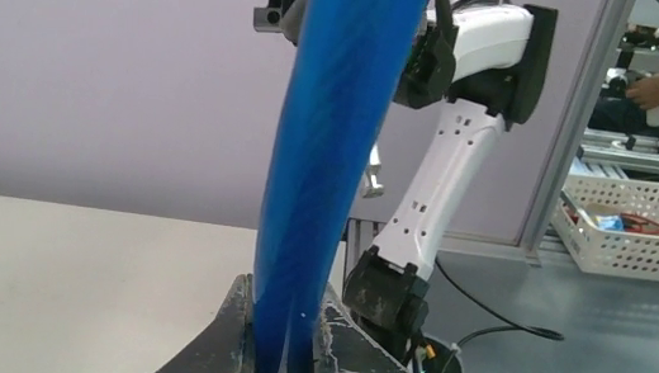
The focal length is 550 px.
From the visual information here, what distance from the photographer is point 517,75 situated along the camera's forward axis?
1.858 ft

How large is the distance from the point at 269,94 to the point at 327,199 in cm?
78.8

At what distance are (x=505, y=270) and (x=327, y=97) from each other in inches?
33.61

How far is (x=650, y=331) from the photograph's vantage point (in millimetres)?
774

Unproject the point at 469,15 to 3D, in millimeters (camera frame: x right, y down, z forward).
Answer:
(115, -141, 470)

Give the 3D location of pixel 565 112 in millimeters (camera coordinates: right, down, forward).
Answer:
(349, -109, 841)

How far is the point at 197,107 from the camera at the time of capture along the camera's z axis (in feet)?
2.819

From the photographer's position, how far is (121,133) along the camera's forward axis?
88.5cm

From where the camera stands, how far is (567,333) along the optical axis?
2.460 feet

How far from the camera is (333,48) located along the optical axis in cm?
6.5

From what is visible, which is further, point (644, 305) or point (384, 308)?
point (644, 305)

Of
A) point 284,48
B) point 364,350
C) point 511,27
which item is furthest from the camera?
point 284,48

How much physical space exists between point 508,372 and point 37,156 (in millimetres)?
813

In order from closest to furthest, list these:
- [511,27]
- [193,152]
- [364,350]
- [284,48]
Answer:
[364,350] → [511,27] → [284,48] → [193,152]

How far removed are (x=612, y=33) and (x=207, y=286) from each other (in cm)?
65.8

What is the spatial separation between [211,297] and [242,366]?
0.671m

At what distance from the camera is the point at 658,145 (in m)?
1.331

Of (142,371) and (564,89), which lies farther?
(564,89)

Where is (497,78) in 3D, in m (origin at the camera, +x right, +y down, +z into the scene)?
(0.169, -0.109, 0.572)

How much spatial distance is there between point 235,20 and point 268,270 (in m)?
0.765

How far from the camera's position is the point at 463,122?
591mm

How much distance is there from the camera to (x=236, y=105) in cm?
85.7
